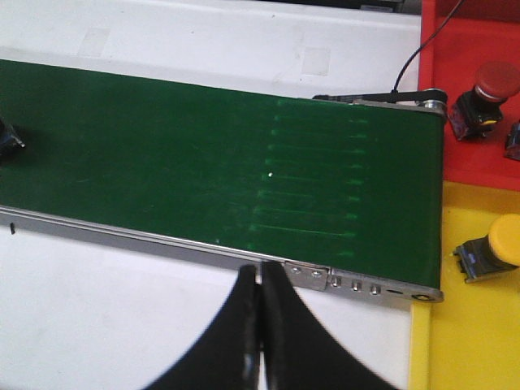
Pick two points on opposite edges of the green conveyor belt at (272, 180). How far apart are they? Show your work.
True span ≈ 35.3 cm
Edge pixels: (23, 149), (440, 201)
Apparent span = √((440 − 23)² + (201 − 149)²) = 420 px
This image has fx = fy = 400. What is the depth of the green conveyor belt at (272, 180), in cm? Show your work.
Distance = focal length × true span ÷ apparent span = 400 × 35.3 ÷ 420 = 33.6 cm
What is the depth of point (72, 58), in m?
0.496
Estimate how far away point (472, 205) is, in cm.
37.0
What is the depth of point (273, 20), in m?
0.499
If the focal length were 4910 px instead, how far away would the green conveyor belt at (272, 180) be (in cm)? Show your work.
Distance = focal length × true span ÷ apparent span = 4910 × 35.3 ÷ 420 = 412.7 cm
